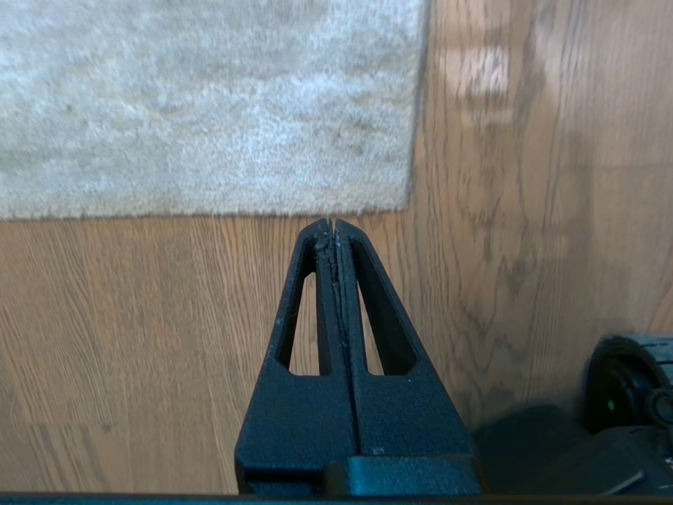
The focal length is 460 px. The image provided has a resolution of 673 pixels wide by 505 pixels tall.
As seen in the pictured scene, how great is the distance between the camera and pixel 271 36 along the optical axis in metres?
0.415

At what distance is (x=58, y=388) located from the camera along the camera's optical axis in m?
0.547

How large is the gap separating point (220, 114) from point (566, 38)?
33.0cm

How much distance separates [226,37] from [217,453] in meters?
0.500

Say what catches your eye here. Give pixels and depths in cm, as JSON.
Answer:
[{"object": "rug", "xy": [123, 105], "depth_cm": 42.8}]

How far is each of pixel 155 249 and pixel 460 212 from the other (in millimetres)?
333

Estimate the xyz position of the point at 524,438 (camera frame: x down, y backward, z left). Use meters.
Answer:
(0.206, -0.519, -0.207)

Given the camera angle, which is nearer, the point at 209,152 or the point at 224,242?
the point at 209,152

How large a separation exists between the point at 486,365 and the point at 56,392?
0.542 meters

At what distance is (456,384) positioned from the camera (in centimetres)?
56.3

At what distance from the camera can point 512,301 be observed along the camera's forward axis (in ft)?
1.737

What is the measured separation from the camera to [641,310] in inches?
21.21

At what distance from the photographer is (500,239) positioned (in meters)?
0.504

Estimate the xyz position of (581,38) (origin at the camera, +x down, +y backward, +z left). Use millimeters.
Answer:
(-197, -440, -223)

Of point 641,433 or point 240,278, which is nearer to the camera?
point 641,433

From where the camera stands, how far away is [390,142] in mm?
448

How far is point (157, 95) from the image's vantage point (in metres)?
0.426
